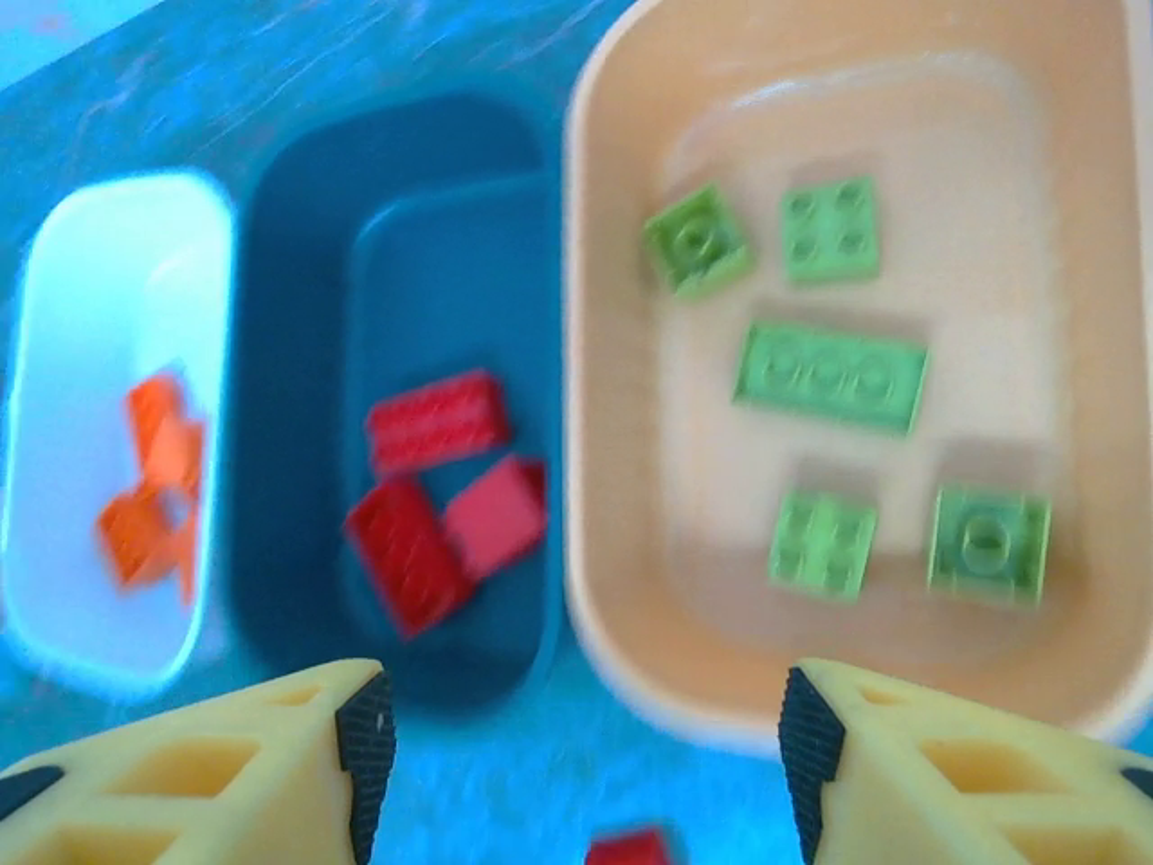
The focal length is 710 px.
Do you know how wide the lime green lego seen at x=698, y=247 is? Give it in centimeters. Reply in plain English.
=> I'd say 3.3 centimetres.
I'm about to grab the lime square lego seen at x=831, y=238. How wide is it? Give it in centimeters. Reply in plain English.
=> Maybe 3.1 centimetres.
What's the camera depth reading for the lime square lego seen at x=831, y=238? Give it in centimeters. Reply in plain English.
=> 24.6 centimetres.
What depth would a depth sensor at the camera report for the lime brick seen at x=991, y=536? Give it in centimeters. Reply in plain English.
=> Around 22.0 centimetres.
